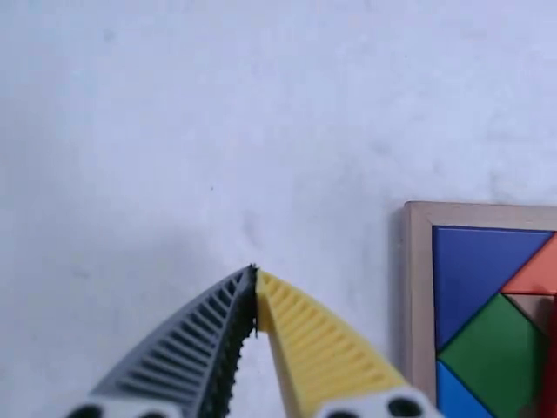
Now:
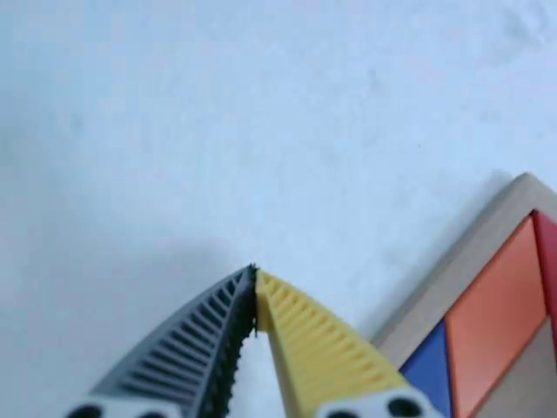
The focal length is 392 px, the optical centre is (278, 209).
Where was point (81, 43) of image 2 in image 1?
out of view
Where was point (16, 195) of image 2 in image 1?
[60, 97]
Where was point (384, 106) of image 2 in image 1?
[379, 24]
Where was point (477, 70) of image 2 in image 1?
out of view
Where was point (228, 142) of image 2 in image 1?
[243, 54]
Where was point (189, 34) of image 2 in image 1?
out of view
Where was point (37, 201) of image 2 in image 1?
[79, 102]
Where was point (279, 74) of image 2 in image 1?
out of view
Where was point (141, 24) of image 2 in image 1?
out of view
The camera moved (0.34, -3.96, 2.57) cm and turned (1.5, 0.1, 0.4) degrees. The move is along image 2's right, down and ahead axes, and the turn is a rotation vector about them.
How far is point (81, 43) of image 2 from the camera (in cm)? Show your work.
Match in image 1: out of view, so can't triangulate
Estimated depth ≈ 16.5 cm
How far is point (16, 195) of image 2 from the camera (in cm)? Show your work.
Match in image 1: (60, 97)
Lens distortion: small
Corrected for the turn = (60, 97) rotated by (-1.5, -0.1, -0.4) degrees = (60, 109)
Disparity in y = 109 - 195 = -86 px
Pixels from centre = 109 - 209 = -100 px
Depth = (focal length · move down - pixels from centre · move ahead) / disparity = (392 · (-3.96) - (-100) · 2.57) / (-86) = (-1552.32 - (-257)) / (-86) = -1295.32 / (-86) = 15.1 cm
